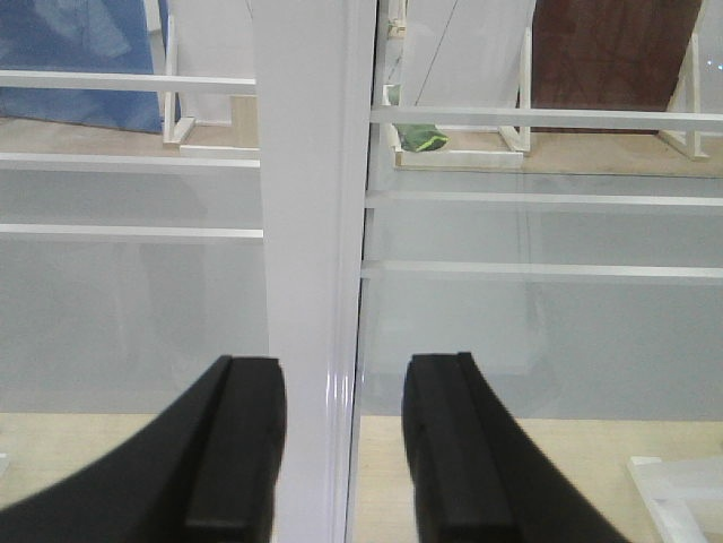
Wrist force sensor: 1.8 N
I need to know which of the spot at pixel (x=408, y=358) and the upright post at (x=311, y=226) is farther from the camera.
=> My answer is the spot at pixel (x=408, y=358).
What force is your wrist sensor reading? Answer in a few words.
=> It reads 1.8 N.
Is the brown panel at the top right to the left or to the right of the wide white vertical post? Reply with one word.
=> Right
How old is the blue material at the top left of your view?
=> I can't tell how old it is from a photo.
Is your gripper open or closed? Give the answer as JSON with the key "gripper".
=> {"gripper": "open"}
